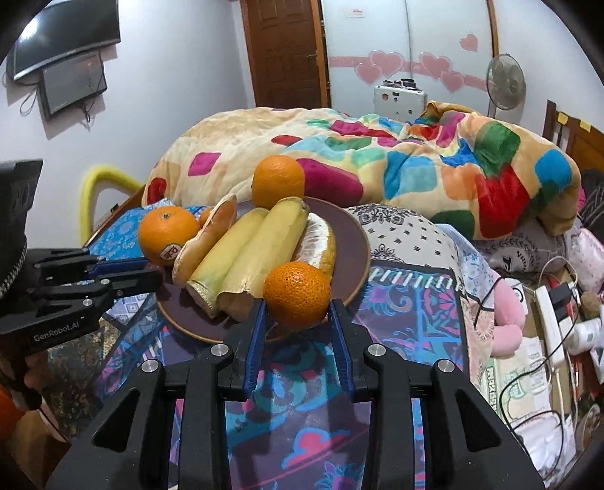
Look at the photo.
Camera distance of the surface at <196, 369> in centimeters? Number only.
6.6
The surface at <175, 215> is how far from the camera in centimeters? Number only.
18.7
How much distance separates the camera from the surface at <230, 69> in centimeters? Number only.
186.4
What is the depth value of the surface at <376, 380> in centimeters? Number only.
6.4
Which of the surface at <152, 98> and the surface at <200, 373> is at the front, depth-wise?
surface at <200, 373>
